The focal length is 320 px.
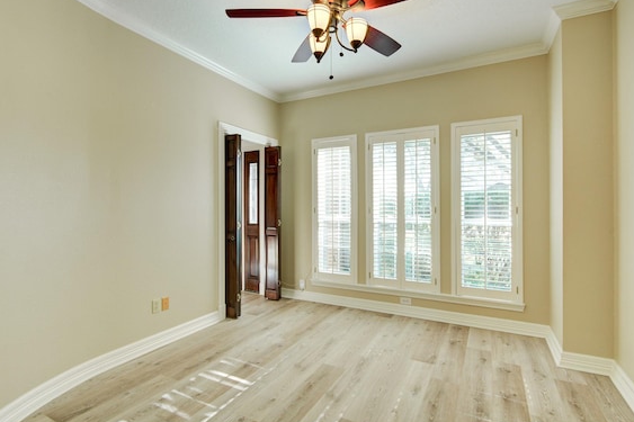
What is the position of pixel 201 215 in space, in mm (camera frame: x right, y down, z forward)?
(-1256, 46, 3481)

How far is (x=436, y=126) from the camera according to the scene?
3683mm

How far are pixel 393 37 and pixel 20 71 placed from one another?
291 centimetres

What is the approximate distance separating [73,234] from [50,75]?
1109mm

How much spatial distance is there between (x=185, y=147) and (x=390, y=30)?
7.50 feet

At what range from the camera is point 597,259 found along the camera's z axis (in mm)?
2517

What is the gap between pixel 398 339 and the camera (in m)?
3.20

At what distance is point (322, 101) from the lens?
4.43m

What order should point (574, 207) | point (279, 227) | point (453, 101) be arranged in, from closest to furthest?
point (574, 207), point (453, 101), point (279, 227)

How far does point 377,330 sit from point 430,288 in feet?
2.69

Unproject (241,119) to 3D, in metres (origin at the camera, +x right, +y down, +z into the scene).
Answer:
(-0.95, -1.15, 4.03)

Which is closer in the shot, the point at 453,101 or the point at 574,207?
the point at 574,207

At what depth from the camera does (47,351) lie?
2169 millimetres

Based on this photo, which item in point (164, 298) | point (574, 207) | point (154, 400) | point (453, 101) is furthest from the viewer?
point (453, 101)

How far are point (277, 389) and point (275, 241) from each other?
7.91ft

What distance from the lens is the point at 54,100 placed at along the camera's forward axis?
7.24ft

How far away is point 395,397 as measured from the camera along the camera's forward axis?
2.22m

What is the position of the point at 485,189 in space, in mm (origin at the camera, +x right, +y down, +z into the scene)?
(1795, -230, 3429)

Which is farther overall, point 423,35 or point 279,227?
point 279,227

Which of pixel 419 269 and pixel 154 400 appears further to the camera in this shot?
pixel 419 269

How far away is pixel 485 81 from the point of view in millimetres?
3451

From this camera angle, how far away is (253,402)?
85.2 inches

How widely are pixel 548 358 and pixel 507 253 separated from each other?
998mm
